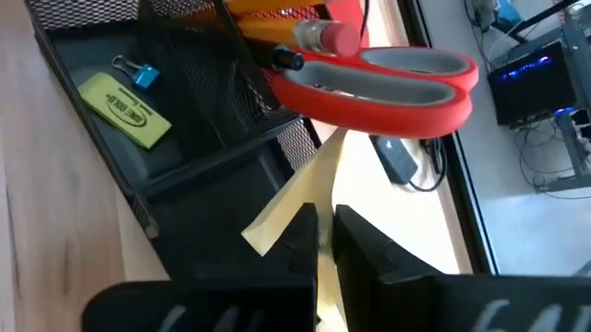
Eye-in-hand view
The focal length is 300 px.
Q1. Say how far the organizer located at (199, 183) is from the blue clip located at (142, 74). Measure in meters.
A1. 0.075 m.

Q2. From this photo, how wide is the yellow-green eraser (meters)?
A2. 0.021 m.

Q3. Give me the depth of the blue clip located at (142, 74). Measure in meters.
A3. 0.181 m.

